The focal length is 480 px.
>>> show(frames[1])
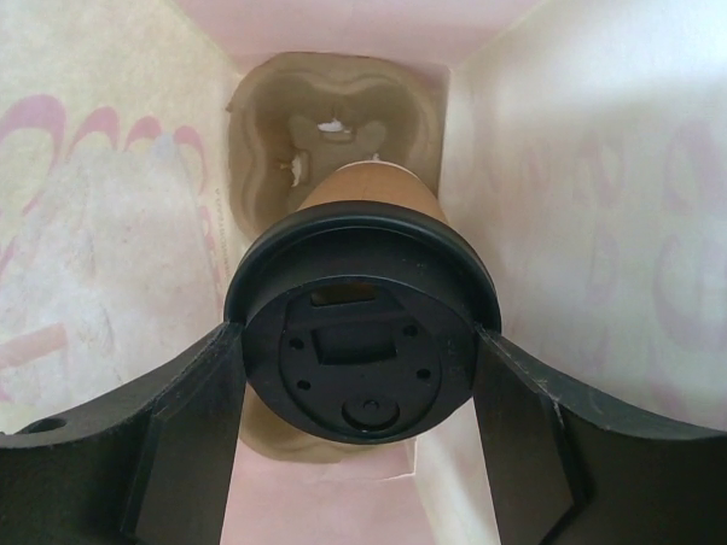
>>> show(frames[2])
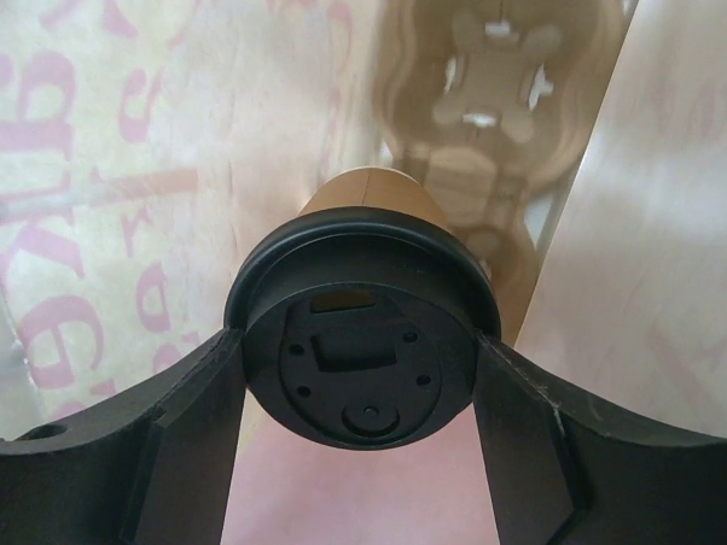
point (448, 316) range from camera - 13.1 cm.
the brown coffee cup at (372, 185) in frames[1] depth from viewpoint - 17.6 cm.
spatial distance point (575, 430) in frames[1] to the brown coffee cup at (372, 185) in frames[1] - 12.0 cm.
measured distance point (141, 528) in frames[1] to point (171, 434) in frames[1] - 1.6 cm.
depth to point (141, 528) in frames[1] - 7.6 cm.
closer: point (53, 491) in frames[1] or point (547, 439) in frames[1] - Point (53, 491) in frames[1].
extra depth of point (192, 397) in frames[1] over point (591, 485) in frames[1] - 2.9 cm.
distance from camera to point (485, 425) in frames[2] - 12.0 cm.
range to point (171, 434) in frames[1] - 8.8 cm.
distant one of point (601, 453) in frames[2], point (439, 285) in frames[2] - Point (439, 285) in frames[2].
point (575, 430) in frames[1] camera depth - 7.5 cm.
